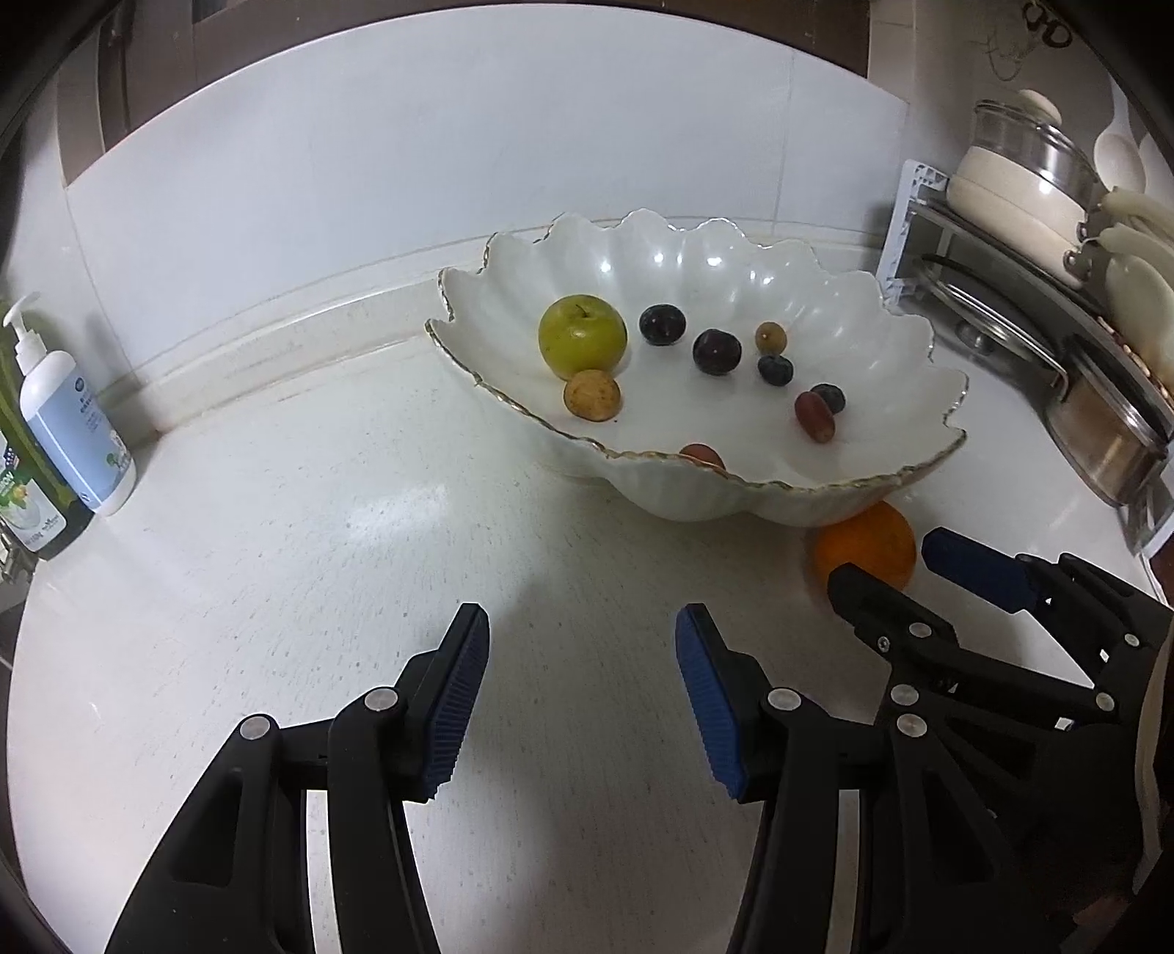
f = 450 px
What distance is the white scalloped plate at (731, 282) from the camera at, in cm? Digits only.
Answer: 29.8
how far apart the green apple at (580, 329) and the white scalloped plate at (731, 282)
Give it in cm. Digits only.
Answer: 15.7
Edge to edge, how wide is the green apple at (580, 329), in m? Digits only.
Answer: 0.046
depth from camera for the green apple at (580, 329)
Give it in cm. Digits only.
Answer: 21.8
